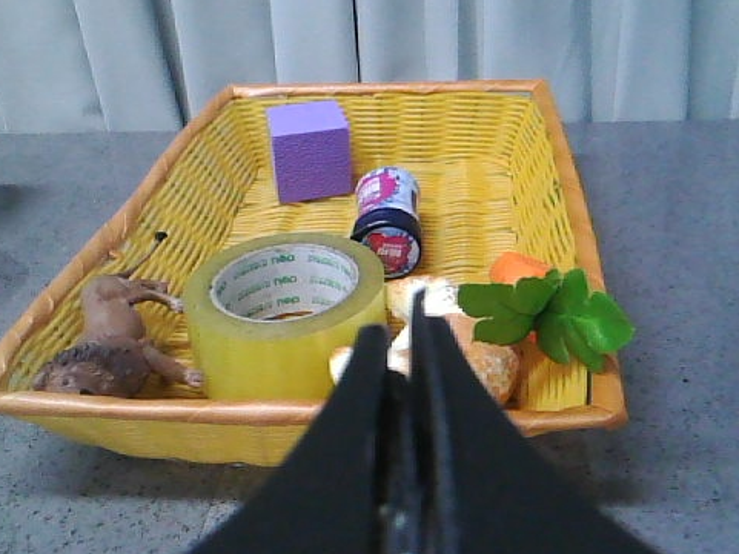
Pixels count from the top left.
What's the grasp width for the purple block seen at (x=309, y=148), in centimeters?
5.9 cm.
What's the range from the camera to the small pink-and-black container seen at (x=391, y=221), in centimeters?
49.1 cm.
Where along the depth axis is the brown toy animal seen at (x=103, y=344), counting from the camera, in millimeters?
378 mm.
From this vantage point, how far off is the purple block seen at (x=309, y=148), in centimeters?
58.2 cm.
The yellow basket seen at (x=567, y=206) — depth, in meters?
0.456 m.
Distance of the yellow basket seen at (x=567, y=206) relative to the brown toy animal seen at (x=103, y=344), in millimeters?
269 mm.
